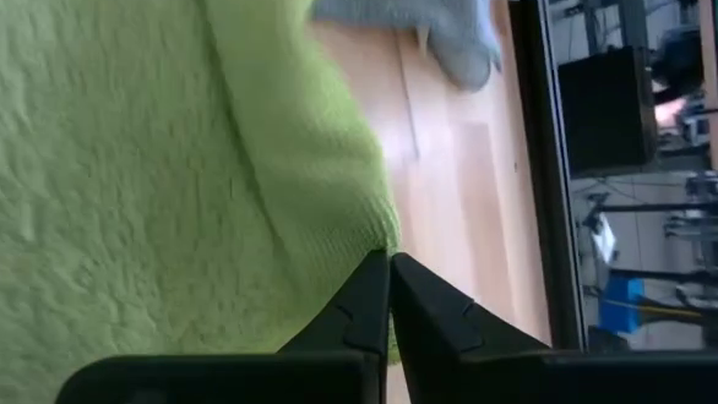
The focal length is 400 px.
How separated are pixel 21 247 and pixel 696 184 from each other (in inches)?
118.57

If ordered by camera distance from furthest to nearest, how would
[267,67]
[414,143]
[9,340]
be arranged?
[414,143] > [267,67] > [9,340]

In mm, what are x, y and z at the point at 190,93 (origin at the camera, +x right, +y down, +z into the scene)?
(-45, -29, 106)

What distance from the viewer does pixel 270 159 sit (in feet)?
0.375

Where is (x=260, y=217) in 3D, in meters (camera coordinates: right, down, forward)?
(-0.029, 0.005, 0.118)

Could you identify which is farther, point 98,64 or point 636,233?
point 636,233

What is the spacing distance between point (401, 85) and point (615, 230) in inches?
101.31

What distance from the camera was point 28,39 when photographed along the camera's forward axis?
8.4cm

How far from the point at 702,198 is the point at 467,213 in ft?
9.326

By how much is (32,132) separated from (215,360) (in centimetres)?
8.0

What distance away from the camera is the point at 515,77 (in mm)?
261

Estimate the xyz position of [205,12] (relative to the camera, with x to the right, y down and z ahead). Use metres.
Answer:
(-0.042, -0.052, 0.109)

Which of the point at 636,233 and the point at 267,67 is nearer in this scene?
the point at 267,67

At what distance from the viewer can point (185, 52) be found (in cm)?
10.6

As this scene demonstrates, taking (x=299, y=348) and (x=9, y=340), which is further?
(x=9, y=340)

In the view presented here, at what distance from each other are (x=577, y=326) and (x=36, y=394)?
29.7 centimetres

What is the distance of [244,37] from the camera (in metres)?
0.110

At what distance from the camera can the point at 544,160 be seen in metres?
0.274

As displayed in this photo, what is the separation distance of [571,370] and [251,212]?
97 millimetres

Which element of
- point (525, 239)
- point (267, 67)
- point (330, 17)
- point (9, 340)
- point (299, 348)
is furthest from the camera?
point (525, 239)

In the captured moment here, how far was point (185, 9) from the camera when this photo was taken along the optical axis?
10.6 centimetres

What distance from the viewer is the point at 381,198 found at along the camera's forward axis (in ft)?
0.369

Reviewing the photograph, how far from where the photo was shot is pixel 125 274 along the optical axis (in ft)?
0.311
